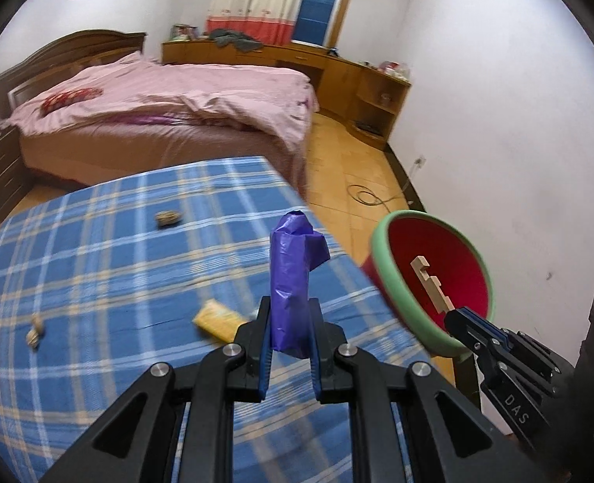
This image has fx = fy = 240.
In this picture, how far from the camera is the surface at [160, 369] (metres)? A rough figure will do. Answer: 0.06 m
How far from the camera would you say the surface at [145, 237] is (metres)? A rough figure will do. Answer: 0.25 m
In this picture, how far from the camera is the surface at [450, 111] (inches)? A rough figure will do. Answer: 46 in
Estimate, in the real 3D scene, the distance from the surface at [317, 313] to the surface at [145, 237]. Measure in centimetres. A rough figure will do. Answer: 24 cm
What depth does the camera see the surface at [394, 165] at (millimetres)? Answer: 1953 mm
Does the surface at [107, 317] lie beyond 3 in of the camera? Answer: yes
